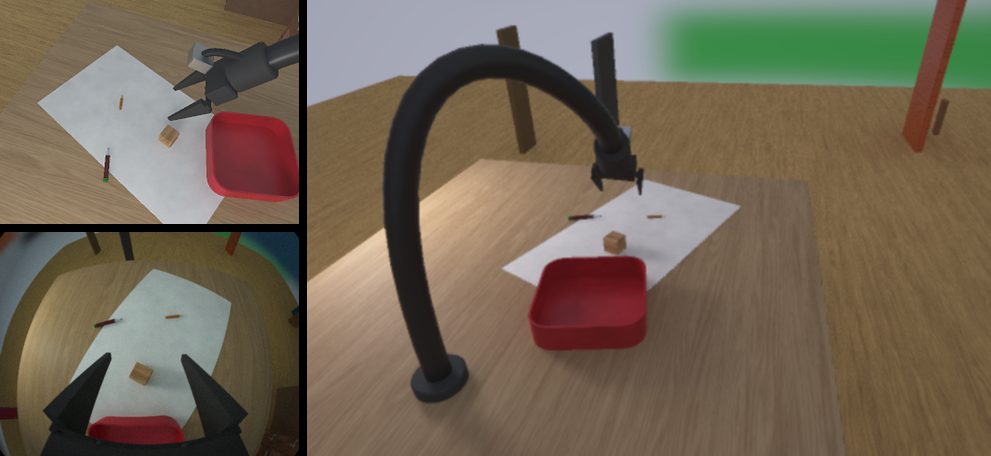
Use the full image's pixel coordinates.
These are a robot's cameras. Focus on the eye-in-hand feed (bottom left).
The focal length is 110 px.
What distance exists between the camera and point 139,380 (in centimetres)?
23.3

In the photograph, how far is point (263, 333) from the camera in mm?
286

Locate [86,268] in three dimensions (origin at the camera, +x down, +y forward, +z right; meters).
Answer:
(-0.409, 0.456, -0.341)

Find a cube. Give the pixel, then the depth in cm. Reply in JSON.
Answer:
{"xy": [141, 374], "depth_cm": 23.7}

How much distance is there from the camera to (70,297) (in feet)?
1.281

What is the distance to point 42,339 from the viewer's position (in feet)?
1.107

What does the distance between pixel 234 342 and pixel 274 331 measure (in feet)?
5.656

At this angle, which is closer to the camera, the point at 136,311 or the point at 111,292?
the point at 136,311

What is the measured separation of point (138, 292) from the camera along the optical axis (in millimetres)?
358

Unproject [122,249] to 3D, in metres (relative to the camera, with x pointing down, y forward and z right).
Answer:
(-1.853, 1.644, -0.535)

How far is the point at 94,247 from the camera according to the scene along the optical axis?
1492 mm

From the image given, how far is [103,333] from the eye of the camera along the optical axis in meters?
0.319

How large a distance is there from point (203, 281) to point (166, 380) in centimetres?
39.1

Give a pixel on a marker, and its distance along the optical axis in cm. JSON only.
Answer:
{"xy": [106, 322], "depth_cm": 31.5}

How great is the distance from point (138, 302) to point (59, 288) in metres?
0.498

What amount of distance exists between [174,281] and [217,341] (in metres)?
0.257

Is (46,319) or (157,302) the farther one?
(46,319)

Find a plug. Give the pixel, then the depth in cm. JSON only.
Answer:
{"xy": [173, 316], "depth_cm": 31.1}

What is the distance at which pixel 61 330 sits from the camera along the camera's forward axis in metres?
0.338
